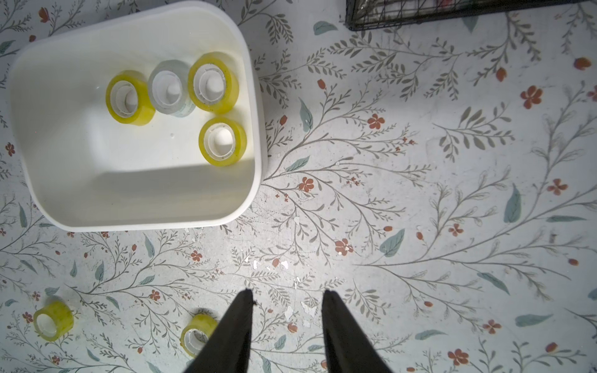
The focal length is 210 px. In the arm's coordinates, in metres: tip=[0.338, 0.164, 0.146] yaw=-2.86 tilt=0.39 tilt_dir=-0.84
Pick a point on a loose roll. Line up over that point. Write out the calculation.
Loose roll: pixel (61, 311)
Where the gripper would land: (314, 216)
Error right in the picture ≈ -0.368 m
Error up in the picture ≈ -0.153 m
Picture right, in the arm's axes = (cos(yaw), sin(yaw)) = (cos(-2.86), sin(-2.86)) = (-0.961, -0.278)
Picture up, in the arm's axes = (-sin(yaw), cos(yaw)) = (0.278, -0.961)
Move = error right * picture right + error up * picture up = -0.368 * (-0.961, -0.278) + (-0.153) * (0.278, -0.961) = (0.311, 0.249) m
Target = tip + move = (0.338, 0.164) + (0.311, 0.249) = (0.649, 0.413) m
Distance to move = sqrt(0.311^2 + 0.249^2) = 0.398 m
Already lined up (within 0.02 m)? 0.398 >= 0.02, so no
